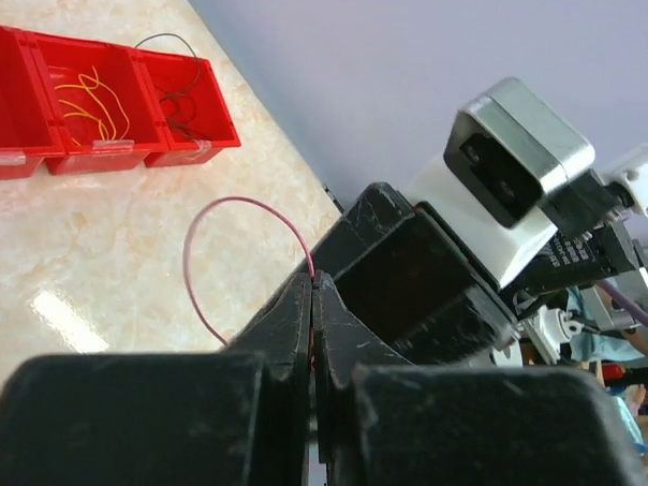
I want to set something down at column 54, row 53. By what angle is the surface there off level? 83 deg
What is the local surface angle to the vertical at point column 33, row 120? 3 deg
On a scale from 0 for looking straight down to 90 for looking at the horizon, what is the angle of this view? 52 deg
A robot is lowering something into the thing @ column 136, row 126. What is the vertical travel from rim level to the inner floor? 7.8 centimeters
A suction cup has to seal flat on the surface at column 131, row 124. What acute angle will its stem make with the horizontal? 4 deg
